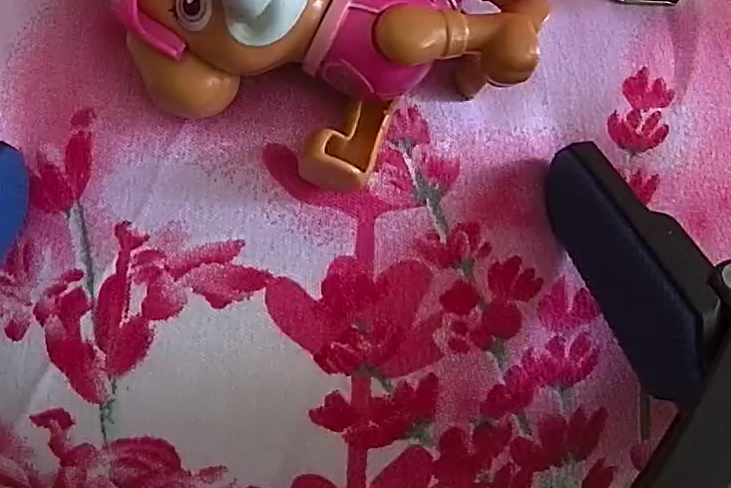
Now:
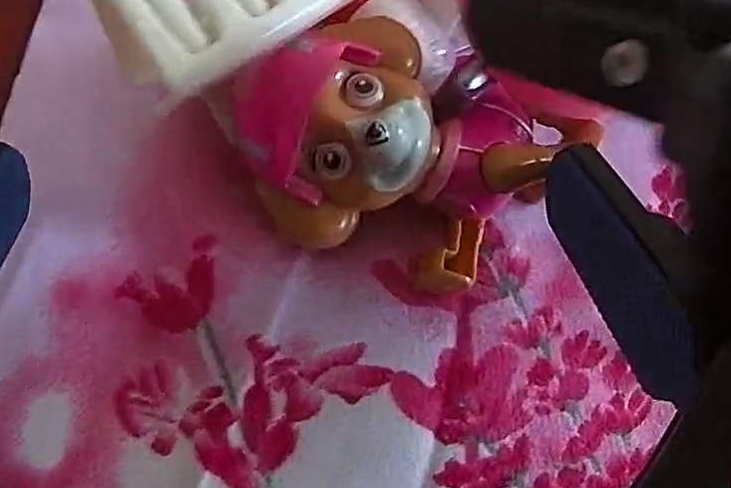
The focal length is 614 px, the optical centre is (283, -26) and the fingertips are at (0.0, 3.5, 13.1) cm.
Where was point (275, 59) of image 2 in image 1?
out of view
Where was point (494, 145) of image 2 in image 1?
[395, 6]
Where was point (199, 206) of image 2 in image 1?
[85, 78]
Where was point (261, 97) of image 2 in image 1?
out of view
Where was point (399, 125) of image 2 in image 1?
out of view
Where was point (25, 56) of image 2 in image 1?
out of view
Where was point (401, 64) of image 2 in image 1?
out of view
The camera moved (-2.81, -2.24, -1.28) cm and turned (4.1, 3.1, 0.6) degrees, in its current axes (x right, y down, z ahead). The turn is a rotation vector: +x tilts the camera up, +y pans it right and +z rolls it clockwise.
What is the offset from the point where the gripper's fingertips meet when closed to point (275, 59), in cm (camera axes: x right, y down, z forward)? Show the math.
In image 1: out of view, so can't triangulate
Depth: about 11.2 cm
Right of the camera = (x - centre x) * depth / focal length = (275 - 283) * 11.2 / 614 = -0.1 cm
Down from the camera = (y - centre y) * depth / focal length = (59 - (-26)) * 11.2 / 614 = 1.6 cm
Offset = (right, down, depth) - fingertips = (-0.1, 1.6, 11.2) - (0.0, 3.5, 13.1) = (-0.1, -1.9, -1.9) cm
Would the fingertips close on that exact spot? no
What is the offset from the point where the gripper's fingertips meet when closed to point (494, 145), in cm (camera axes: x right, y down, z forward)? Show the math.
In image 1: (395, 6)
Lens distortion: too large to triangulate
Depth: about 11.4 cm
Right of the camera: about 4.2 cm
Down from the camera: about 3.4 cm
Offset = (right, down, depth) - fingertips = (4.2, 3.4, 11.4) - (0.0, 3.5, 13.1) = (4.2, -0.1, -1.7) cm
Would the fingertips close on that exact spot? maybe
